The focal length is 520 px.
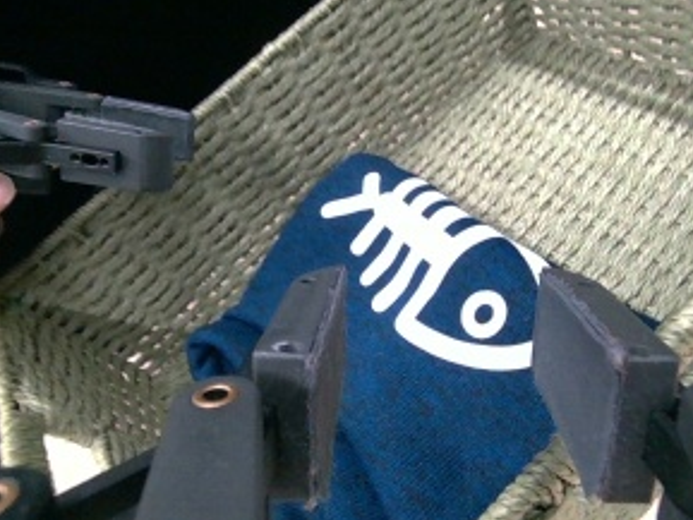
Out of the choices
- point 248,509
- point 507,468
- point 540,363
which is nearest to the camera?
point 248,509

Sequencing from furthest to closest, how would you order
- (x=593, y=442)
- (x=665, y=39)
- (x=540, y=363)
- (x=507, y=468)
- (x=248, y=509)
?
1. (x=665, y=39)
2. (x=507, y=468)
3. (x=540, y=363)
4. (x=593, y=442)
5. (x=248, y=509)

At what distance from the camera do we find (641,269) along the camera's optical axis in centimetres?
24.6

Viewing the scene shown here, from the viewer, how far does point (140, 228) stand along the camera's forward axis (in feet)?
1.007

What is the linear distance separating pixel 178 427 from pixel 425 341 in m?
0.172

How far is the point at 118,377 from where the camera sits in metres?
0.322

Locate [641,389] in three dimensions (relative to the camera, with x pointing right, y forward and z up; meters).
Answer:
(0.040, 0.067, -0.018)

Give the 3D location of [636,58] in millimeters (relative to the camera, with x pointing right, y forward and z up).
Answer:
(187, 322, 130)

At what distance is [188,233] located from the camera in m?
0.325

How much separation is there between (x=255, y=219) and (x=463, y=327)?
0.174m

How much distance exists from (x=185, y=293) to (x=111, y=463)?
0.119 m

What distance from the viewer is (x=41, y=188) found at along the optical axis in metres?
0.218

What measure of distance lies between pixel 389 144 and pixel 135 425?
9.36 inches

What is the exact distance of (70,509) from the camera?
6.2 cm

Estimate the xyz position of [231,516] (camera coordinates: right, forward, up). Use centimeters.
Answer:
(-1.1, 5.0, -2.4)

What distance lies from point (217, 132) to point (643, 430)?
0.278m

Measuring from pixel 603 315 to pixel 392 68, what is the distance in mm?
294

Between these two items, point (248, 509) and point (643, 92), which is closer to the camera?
point (248, 509)

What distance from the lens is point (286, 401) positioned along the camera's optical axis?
0.073m

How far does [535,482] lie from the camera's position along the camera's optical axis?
116 millimetres

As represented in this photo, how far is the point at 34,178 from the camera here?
210 mm

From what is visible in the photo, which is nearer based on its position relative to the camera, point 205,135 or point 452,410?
point 452,410

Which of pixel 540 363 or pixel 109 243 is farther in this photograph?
pixel 109 243
